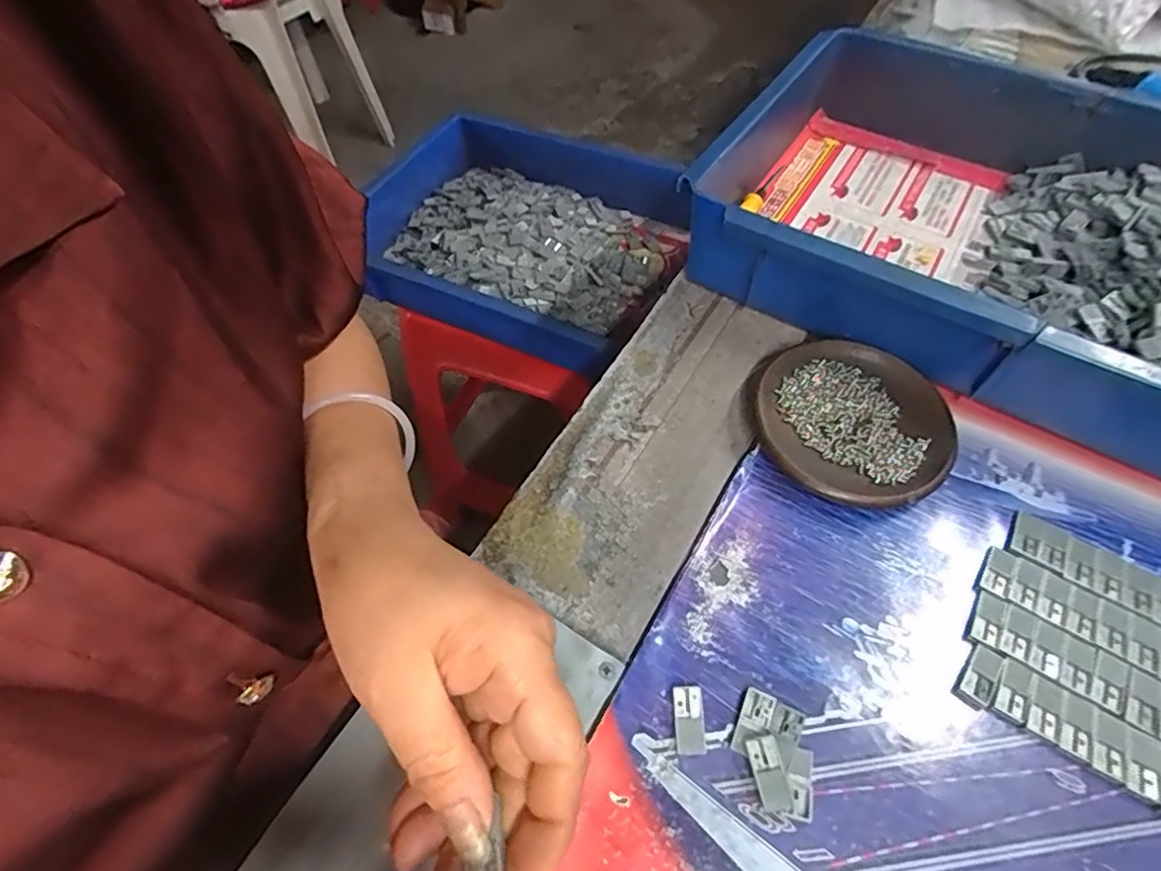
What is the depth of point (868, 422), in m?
0.347
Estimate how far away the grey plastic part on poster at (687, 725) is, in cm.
27.3
